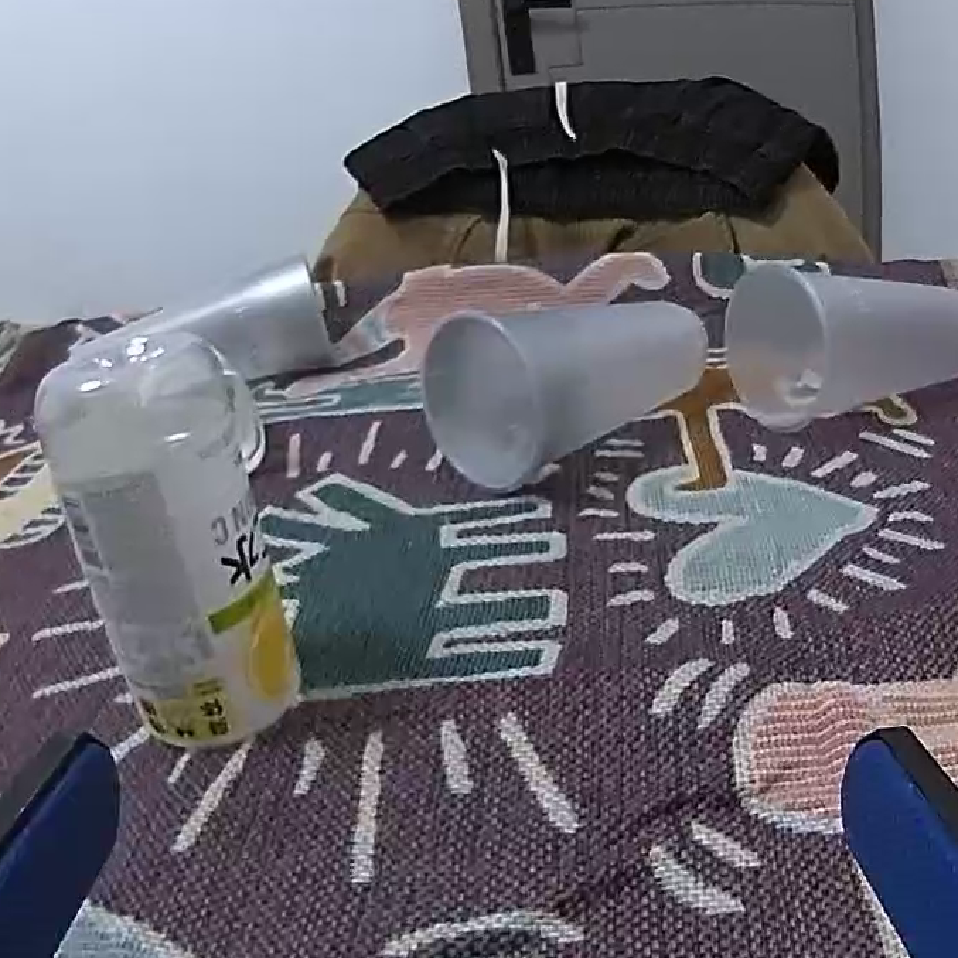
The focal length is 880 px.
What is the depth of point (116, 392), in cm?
23.9
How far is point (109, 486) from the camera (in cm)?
23.8
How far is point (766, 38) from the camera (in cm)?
161.1
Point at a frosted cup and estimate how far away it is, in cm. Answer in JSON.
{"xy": [521, 392], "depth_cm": 38.8}
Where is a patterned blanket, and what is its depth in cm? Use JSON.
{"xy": [529, 878], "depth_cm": 22.0}
